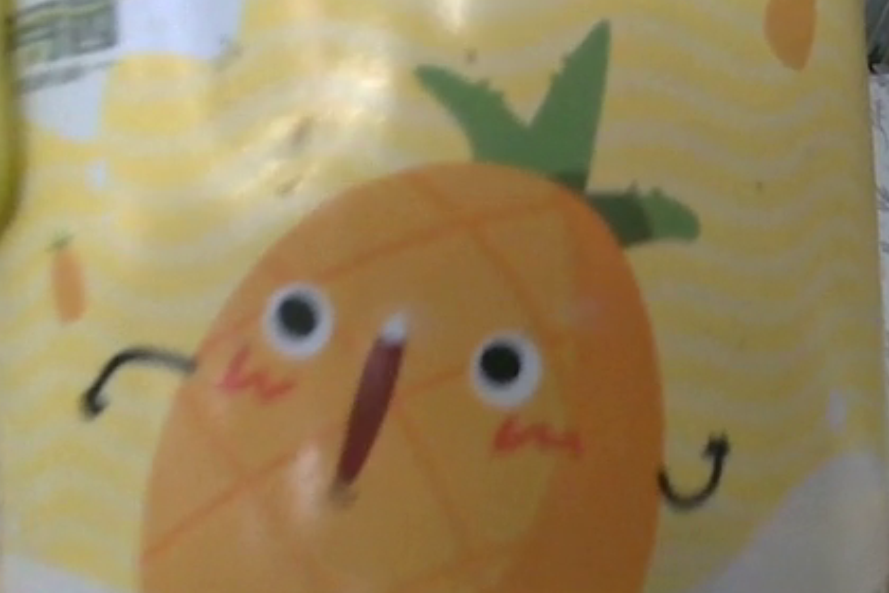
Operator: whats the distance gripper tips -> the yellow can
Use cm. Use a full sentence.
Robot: The distance separating the yellow can from the fingertips is 6.0 centimetres.
